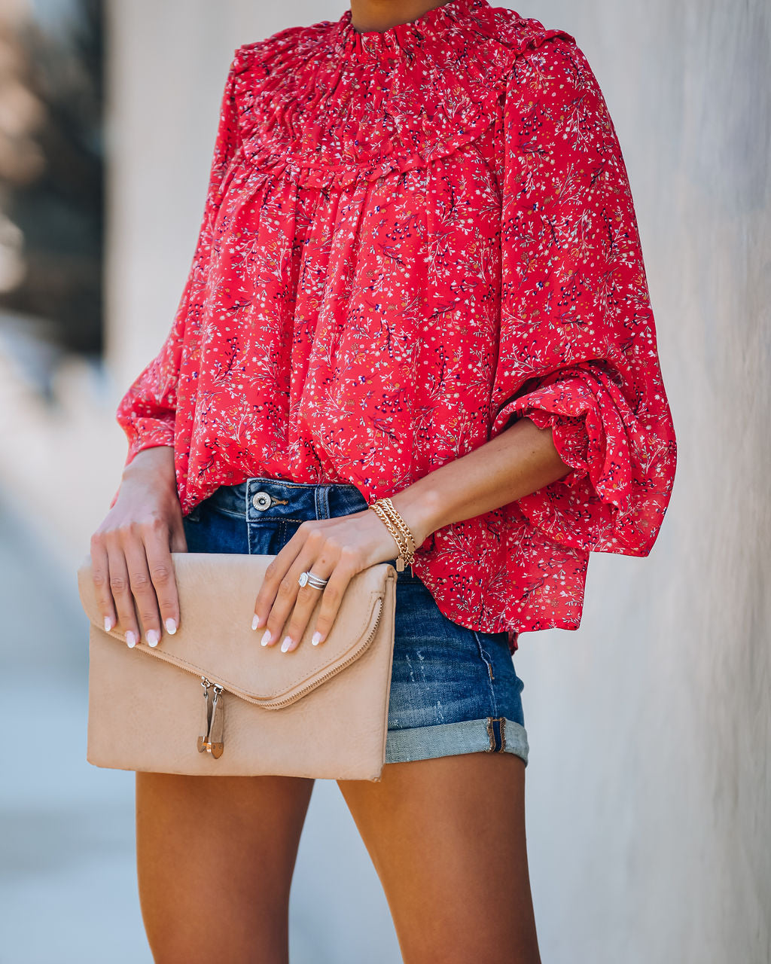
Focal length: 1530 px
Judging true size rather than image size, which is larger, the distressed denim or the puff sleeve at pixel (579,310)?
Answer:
puff sleeve
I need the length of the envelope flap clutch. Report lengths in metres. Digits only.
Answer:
0.26
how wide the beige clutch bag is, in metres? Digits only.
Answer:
0.27
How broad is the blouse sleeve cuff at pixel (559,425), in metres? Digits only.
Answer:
0.09
